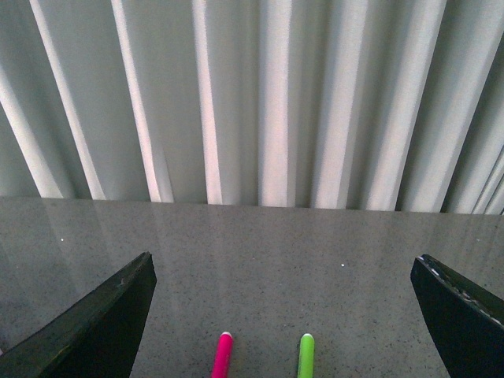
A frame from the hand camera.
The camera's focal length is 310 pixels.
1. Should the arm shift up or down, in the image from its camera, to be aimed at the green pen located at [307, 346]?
Down
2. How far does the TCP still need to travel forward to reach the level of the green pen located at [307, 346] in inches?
5.8 inches
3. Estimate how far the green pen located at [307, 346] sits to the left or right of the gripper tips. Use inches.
Right 2.2 inches
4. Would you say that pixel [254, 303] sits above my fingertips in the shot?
No
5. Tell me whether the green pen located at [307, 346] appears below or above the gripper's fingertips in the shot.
Below
